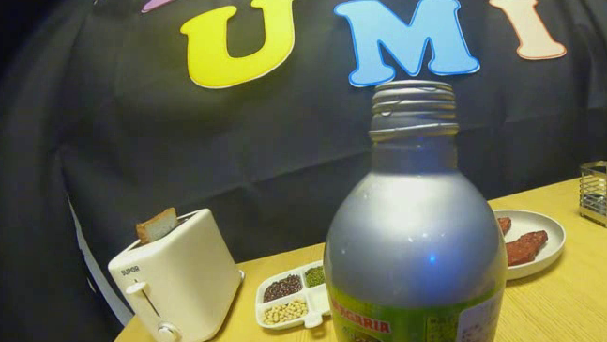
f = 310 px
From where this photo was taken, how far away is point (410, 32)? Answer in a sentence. That's 0.653 m.
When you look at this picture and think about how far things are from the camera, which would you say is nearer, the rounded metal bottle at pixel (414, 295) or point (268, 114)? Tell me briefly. Closer: the rounded metal bottle at pixel (414, 295)
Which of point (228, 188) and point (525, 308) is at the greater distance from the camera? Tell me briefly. Probably point (228, 188).
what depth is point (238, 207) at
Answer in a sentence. That's 0.681 m.
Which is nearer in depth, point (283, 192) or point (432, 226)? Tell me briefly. point (432, 226)
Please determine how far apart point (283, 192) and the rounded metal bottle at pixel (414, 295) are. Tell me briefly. Roughly 0.610 m in a straight line.
